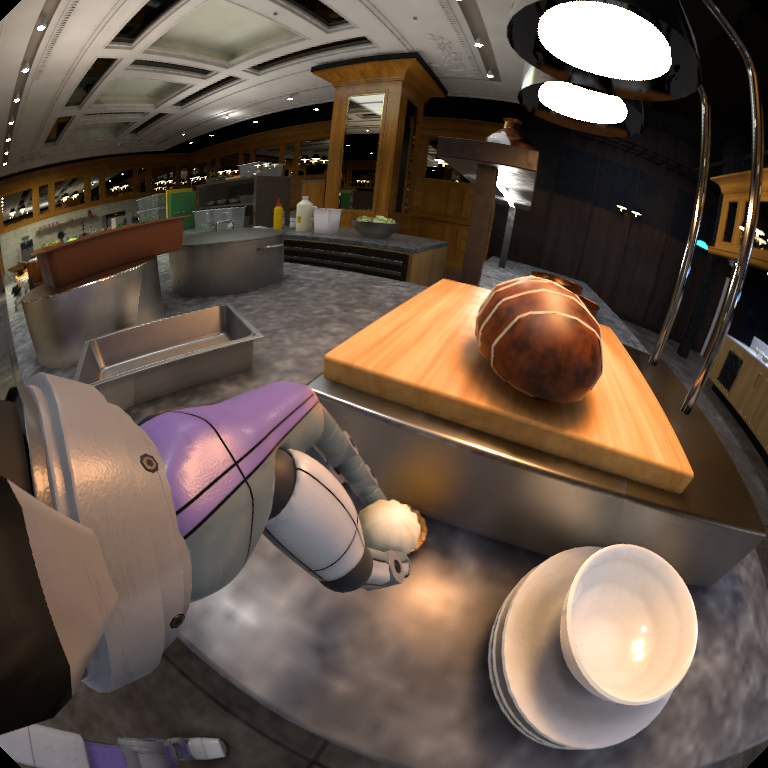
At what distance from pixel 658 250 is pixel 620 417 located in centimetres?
653.8

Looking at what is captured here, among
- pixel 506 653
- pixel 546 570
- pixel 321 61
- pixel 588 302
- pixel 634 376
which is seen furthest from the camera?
pixel 321 61

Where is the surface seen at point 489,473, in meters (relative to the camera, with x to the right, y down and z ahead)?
(0.079, 0.067, 0.224)

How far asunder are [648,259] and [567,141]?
101.72 inches

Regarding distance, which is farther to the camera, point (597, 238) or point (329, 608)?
point (597, 238)

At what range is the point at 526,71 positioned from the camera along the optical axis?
0.732 ft

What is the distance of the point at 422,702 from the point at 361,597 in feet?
0.316

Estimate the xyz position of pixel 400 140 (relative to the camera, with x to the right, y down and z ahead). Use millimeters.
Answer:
(190, -2798, 2914)

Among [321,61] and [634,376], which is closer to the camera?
[634,376]

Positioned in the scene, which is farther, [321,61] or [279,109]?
[279,109]

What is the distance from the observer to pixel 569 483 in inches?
7.81

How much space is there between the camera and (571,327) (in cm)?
19.6

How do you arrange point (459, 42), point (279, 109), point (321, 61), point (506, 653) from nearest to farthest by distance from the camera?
point (506, 653) < point (459, 42) < point (321, 61) < point (279, 109)

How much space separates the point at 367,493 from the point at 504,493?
4.58 inches

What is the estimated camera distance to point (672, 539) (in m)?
0.172

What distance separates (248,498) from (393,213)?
12.870ft

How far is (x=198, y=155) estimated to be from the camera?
270.26 inches

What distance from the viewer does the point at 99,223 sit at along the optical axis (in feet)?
17.658

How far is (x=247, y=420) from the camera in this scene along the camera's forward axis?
0.079 meters

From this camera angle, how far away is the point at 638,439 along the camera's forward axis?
0.201 metres

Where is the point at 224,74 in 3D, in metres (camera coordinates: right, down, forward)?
(-2.035, -3.948, 2.299)

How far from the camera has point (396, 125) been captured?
107.22 inches

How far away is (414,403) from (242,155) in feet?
31.178
